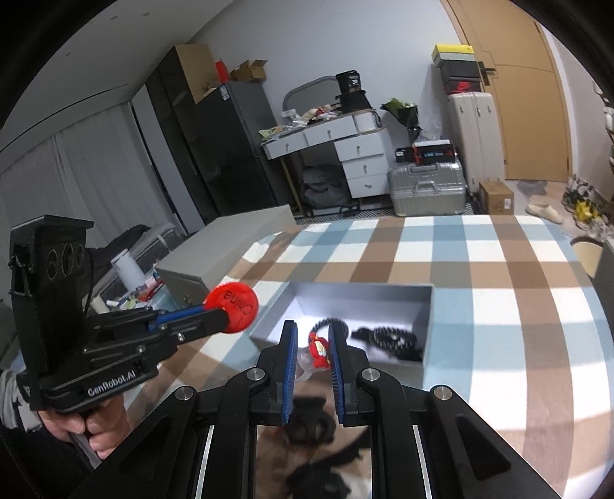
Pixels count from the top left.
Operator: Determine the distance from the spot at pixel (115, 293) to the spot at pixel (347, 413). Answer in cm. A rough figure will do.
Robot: 168 cm
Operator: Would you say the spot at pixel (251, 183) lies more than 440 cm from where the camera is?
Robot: no
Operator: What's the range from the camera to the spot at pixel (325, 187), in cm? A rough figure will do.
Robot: 191 cm
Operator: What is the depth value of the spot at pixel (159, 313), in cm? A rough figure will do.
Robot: 15 cm
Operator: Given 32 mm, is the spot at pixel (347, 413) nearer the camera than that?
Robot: no
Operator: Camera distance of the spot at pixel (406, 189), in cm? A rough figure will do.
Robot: 128 cm
